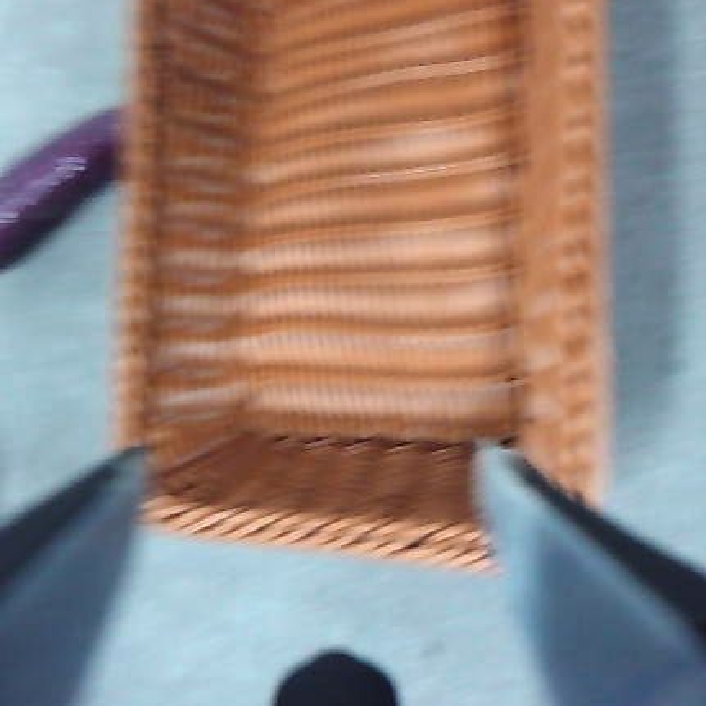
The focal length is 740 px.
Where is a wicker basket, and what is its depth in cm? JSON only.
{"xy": [364, 253], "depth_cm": 32.5}
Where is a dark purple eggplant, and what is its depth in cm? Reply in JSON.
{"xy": [46, 184], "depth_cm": 37.4}
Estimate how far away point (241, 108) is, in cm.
34.2
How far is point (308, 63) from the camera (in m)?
0.34
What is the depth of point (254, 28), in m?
0.34
